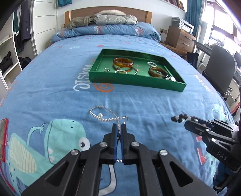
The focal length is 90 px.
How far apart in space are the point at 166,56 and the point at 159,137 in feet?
1.928

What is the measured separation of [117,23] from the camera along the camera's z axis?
86.5 centimetres

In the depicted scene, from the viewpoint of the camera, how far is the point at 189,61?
4.072ft

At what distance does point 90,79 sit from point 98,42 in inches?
20.28

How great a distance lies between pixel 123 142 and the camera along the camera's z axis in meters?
0.085

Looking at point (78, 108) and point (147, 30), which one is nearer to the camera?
point (78, 108)

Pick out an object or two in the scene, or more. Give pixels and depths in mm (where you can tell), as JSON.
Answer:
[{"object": "wooden nightstand", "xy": [179, 37], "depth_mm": 1095}, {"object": "silver necklace", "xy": [100, 116]}, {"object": "green tray", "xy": [135, 82], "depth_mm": 240}, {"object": "chair", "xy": [220, 68]}]

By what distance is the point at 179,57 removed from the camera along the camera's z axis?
0.602 meters

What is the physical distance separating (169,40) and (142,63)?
1741 mm

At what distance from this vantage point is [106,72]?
8.68 inches

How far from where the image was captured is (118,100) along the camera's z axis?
210mm

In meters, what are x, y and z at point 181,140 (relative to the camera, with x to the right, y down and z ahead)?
(0.132, 0.083, 0.151)

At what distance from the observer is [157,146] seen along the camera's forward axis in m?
0.148

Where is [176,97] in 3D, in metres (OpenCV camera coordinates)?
(0.169, -0.012, 0.234)

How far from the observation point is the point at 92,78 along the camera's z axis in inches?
9.17

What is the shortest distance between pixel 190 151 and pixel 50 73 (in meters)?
0.497

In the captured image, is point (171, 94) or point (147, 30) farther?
point (147, 30)
